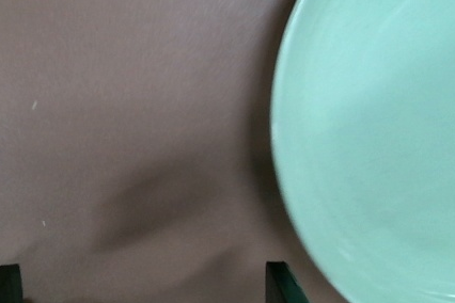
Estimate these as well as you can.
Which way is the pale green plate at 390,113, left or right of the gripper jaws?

right

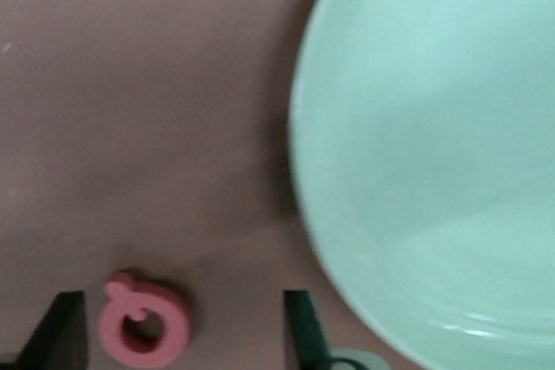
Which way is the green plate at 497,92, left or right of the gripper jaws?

right

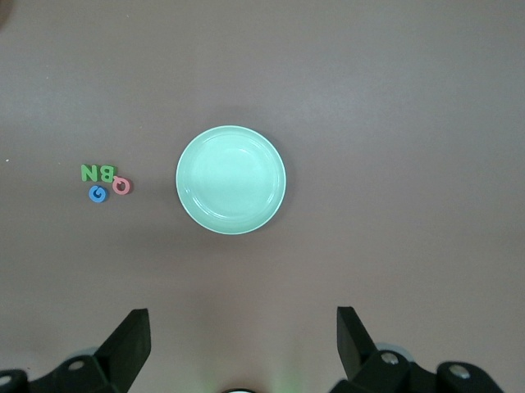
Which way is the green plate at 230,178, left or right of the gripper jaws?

left

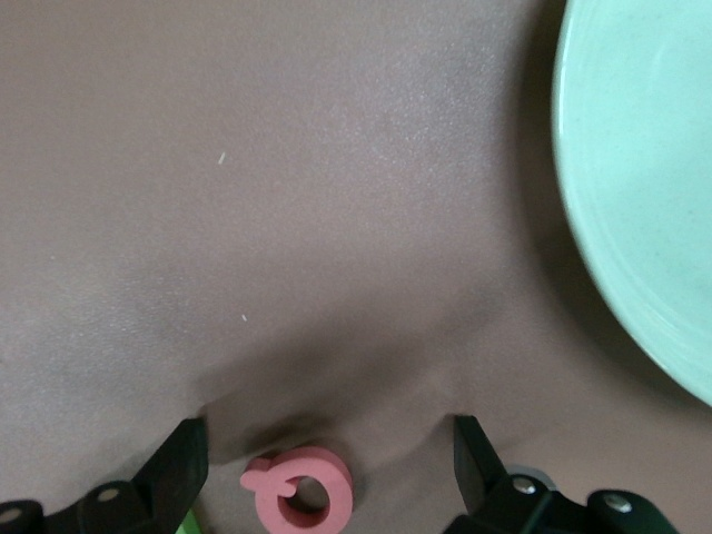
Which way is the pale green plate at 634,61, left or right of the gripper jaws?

right

